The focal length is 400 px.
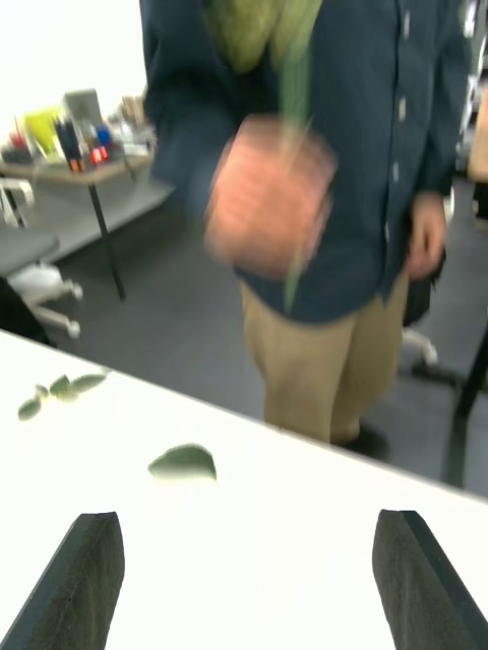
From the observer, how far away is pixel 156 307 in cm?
223.1

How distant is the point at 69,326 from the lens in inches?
80.86

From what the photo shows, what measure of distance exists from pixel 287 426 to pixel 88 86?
2618mm

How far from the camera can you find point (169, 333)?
6.641 ft

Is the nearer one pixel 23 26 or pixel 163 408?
pixel 163 408

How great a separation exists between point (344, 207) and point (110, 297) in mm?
1986

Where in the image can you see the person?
[337, 153]

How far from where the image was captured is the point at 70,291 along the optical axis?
2.392 meters

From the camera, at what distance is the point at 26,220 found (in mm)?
2225

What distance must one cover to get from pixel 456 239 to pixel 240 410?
2.025m

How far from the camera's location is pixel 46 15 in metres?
2.191

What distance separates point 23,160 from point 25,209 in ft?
0.989

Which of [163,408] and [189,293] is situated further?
[189,293]

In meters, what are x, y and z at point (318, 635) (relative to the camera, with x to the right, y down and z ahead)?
(0.081, 0.314, 0.401)

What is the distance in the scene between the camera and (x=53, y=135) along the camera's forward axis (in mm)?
2284

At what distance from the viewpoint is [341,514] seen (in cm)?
49.9

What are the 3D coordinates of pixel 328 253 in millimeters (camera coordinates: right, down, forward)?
(142, -116, 631)

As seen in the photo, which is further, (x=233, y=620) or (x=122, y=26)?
(x=122, y=26)
